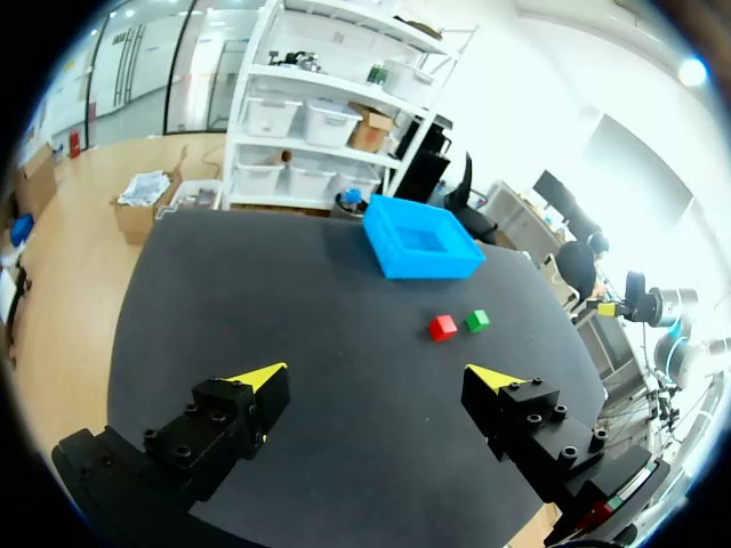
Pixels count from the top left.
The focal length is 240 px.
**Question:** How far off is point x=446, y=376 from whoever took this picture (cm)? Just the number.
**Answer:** 33.4

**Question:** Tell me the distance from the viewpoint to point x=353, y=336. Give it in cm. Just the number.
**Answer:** 32.1

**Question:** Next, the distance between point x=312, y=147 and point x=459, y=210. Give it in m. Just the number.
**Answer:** 1.077

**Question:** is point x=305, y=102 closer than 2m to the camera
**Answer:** yes

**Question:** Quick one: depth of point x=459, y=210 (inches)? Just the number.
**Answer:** 63.2

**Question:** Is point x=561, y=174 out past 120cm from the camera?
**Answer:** yes

